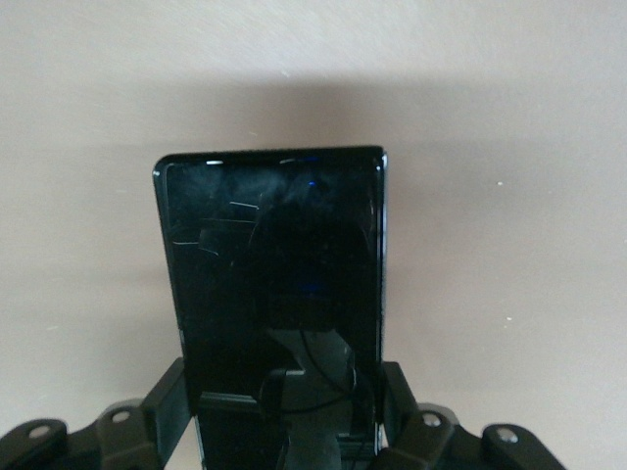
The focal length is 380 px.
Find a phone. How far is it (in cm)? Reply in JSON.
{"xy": [275, 232], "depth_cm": 11.4}
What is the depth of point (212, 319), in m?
0.124
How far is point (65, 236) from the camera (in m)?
0.202
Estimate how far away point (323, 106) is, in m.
0.174
